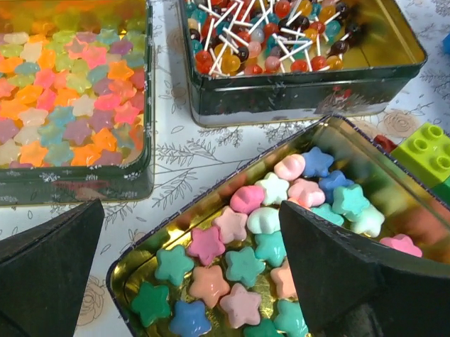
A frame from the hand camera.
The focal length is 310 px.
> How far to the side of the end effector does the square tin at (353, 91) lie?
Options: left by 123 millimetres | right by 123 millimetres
right by 123 millimetres
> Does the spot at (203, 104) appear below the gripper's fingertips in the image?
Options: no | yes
no
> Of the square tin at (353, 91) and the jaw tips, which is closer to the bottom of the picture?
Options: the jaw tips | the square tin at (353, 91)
the jaw tips
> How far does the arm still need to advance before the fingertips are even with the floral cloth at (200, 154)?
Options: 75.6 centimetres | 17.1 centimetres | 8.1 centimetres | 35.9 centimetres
8.1 centimetres
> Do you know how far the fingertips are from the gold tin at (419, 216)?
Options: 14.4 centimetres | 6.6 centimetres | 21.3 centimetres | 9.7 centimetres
14.4 centimetres
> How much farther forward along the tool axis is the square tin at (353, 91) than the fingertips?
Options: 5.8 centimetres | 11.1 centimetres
11.1 centimetres
